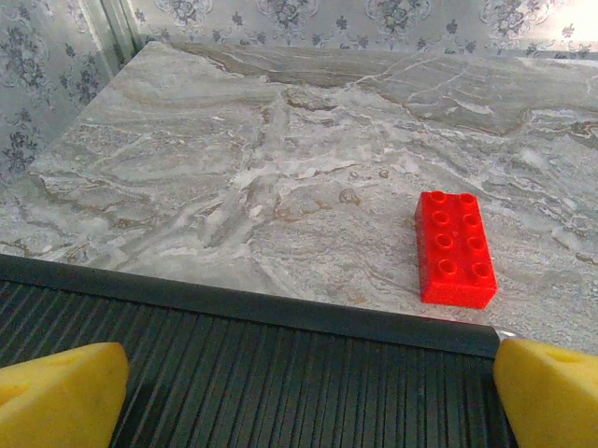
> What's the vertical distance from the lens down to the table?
~0.171 meters
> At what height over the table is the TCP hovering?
~0.078 meters
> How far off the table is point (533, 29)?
~0.019 meters
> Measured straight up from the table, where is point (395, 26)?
~0.015 meters
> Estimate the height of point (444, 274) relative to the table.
~0.021 meters
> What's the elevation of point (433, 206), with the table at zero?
~0.020 meters
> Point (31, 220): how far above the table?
~0.000 meters
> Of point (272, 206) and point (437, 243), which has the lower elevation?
point (272, 206)
